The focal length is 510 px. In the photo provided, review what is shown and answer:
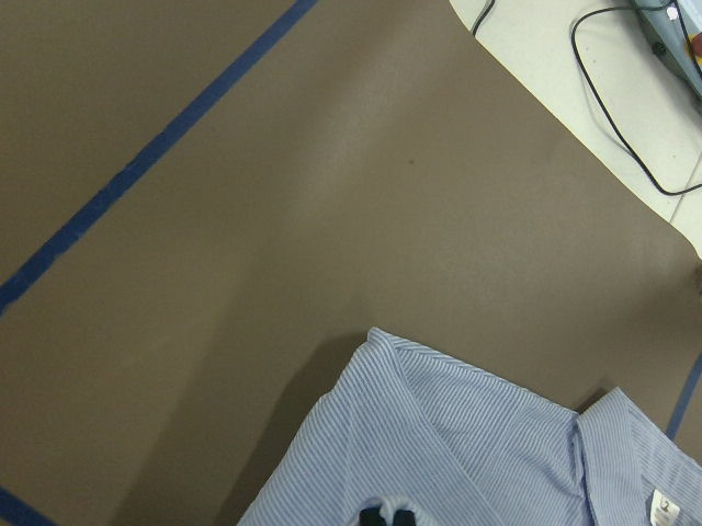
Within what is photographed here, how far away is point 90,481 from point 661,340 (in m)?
0.393

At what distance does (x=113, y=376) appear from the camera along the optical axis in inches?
10.12

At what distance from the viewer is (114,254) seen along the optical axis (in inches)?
10.53

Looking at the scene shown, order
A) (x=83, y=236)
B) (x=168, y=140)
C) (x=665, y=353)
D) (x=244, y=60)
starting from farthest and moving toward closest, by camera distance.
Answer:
(x=665, y=353), (x=244, y=60), (x=168, y=140), (x=83, y=236)

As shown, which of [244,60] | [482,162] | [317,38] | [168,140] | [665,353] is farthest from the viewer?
[665,353]

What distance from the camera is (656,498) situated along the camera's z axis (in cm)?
35.8

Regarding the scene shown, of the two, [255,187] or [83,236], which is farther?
[255,187]

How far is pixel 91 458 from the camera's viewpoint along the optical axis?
0.812ft

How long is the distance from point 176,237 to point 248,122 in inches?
3.26

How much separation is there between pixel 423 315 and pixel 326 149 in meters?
0.121

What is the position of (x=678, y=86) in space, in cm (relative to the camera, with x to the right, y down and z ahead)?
(39.0, -21.5, 60.5)

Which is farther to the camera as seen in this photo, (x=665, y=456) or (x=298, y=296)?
(x=665, y=456)

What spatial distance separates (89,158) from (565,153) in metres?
0.325

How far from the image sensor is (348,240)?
12.39 inches

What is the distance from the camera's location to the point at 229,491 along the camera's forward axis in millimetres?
266

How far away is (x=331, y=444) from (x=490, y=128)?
0.798ft

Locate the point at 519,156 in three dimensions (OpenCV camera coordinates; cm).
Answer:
(12.2, -8.0, 37.2)

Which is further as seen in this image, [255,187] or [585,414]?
[585,414]

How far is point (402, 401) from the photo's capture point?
29.6 cm

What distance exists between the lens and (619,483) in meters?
0.345

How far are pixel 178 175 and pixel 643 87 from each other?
0.547 meters

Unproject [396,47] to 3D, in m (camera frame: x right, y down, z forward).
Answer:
(0.031, -0.151, 0.352)

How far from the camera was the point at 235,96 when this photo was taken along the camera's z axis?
306 mm
